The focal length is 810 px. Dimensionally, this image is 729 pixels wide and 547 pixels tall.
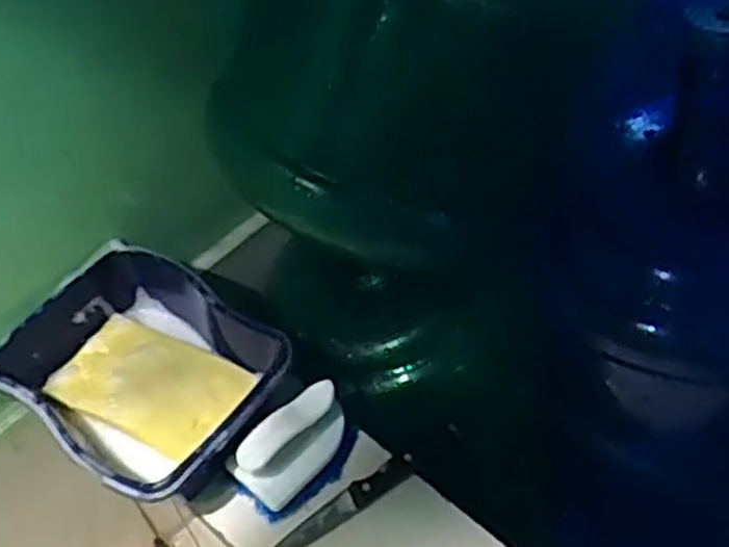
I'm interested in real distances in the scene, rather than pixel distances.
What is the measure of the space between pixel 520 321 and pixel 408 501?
177 millimetres

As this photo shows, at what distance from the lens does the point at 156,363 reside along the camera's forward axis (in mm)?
666

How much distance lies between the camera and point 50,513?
868 mm

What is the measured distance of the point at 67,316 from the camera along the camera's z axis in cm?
67.7

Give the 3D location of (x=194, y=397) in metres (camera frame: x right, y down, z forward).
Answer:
(-0.138, 0.101, 0.658)

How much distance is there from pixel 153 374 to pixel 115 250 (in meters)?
0.111

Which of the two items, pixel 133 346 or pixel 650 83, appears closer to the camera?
pixel 650 83

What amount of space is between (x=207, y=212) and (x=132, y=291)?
126 mm

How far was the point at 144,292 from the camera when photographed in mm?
718

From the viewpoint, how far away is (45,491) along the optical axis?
0.852 meters

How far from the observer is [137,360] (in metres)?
0.665

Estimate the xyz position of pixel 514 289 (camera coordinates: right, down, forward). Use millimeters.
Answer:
(126, 14, 675)

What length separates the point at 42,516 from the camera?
0.863m

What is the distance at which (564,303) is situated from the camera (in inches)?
24.30

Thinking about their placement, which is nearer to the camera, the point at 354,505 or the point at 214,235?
the point at 354,505

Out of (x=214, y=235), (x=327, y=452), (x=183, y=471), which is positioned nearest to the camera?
(x=183, y=471)

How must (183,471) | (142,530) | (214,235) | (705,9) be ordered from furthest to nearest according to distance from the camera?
(142,530)
(214,235)
(183,471)
(705,9)

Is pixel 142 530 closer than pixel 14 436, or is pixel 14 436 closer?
pixel 14 436

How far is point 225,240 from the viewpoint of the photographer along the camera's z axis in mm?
806

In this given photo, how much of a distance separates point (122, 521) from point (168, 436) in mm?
362

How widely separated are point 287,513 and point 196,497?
0.074 m

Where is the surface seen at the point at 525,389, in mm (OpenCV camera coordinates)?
(141, 101, 703)

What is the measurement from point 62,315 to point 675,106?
1.637 feet
